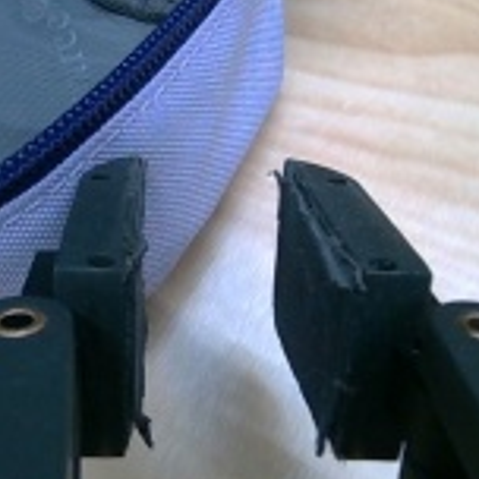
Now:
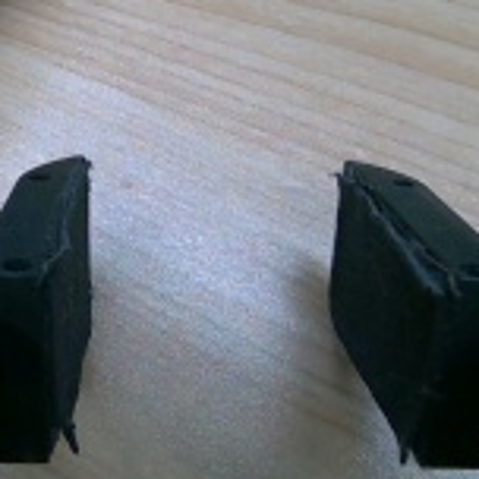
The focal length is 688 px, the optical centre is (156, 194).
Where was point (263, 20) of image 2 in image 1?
[463, 199]
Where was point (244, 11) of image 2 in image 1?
[443, 188]
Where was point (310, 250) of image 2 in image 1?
out of view
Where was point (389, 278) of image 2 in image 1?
on the gripper
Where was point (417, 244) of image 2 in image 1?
on the gripper
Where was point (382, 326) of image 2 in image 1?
on the gripper
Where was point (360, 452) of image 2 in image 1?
out of view
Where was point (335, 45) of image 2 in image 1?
out of view
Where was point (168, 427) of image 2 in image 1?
out of view
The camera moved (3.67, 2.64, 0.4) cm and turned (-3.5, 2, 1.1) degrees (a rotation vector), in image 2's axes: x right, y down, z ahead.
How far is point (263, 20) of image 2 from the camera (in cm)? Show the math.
Match in image 1: (463, 199)
Lens distortion: small
Corrected for the turn = (463, 199) rotated by (3.5, -2, -1.1) degrees = (435, 152)
Shift in x = 435 - 263 = 172 px
Pixels from centre = 435 - 156 = 279 px
Depth = (focal length * move right - pixels from centre * move ahead) / shift = (688 * 3.67 - 279 * 0.4) / 172 = (2524.96 - 111.6) / 172 = 2413.36 / 172 = 14.0 cm
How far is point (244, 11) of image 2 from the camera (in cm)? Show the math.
Match in image 1: (443, 188)
Lens distortion: small
Corrected for the turn = (443, 188) rotated by (3.5, -2, -1.1) degrees = (415, 141)
Shift in x = 415 - 244 = 171 px
Pixels from centre = 415 - 156 = 259 px
Depth = (focal length * move right - pixels from centre * move ahead) / shift = (688 * 3.67 - 259 * 0.4) / 171 = (2524.96 - 103.6) / 171 = 2421.36 / 171 = 14.2 cm
